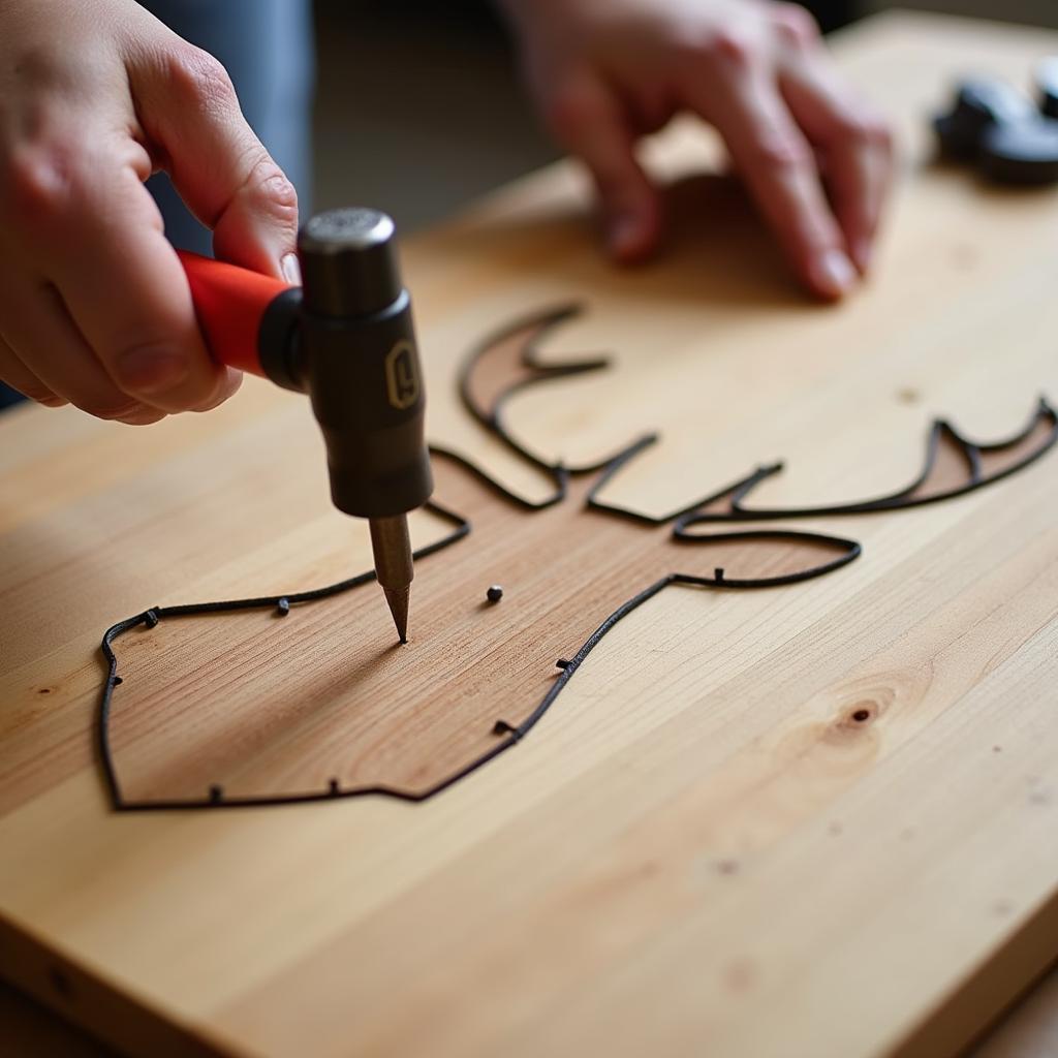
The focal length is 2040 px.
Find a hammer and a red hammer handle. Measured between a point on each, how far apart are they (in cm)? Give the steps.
Hammer: at (339, 367), depth ≈ 51.7 cm
Red hammer handle: at (230, 308), depth ≈ 53.7 cm
Offset in the image plane ≈ 3.5 cm
Depth offset = 53.7 - 51.7 = 2.0 cm
Total distance = √(offset in the image plane² + depth offset²) = √(3.5² + 2.0²) = 4.0 cm
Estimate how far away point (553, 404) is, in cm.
74.6
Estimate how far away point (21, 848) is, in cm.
52.8
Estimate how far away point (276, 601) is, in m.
0.620
